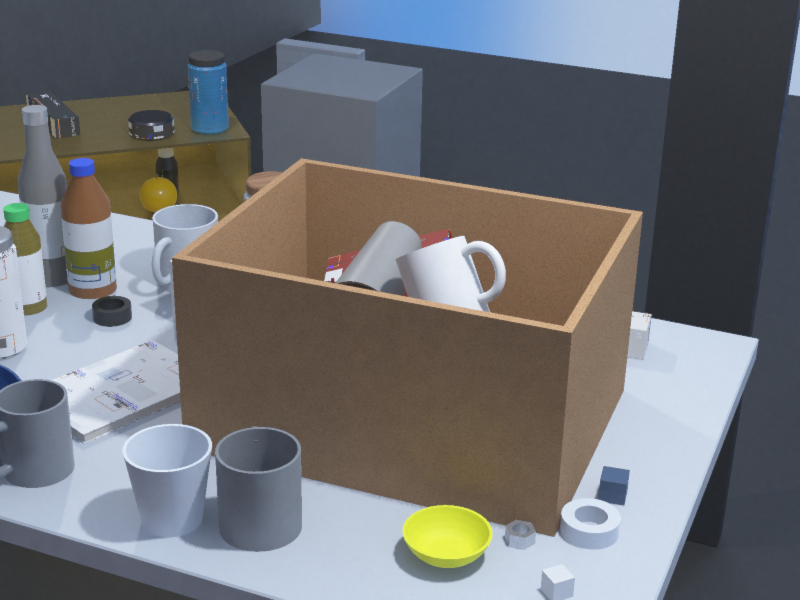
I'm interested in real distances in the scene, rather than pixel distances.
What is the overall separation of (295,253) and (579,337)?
1.502ft

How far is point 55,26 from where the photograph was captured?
473.1 centimetres

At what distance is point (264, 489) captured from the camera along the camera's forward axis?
123.3 centimetres

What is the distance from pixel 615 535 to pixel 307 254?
53.3 cm

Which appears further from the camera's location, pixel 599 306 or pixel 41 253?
pixel 41 253

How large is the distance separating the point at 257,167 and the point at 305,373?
11.402 feet

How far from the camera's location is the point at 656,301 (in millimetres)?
2635

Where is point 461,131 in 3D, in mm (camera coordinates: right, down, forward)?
(232, -635, 5107)

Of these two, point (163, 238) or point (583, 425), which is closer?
point (583, 425)

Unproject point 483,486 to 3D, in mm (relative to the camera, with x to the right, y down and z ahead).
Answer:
(80, 178, 1297)

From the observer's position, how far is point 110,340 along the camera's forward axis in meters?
1.628

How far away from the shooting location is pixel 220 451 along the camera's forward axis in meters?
1.268

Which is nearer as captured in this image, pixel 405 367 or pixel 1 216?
pixel 405 367

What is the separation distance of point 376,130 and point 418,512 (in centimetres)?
268.5

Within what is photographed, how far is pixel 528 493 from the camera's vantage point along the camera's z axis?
4.205ft

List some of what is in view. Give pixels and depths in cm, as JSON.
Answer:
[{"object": "bottle", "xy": [27, 257], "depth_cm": 165.0}, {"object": "cube", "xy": [557, 583], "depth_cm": 119.7}]

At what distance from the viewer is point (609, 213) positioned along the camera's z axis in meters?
1.449

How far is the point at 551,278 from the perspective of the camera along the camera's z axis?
1507 mm
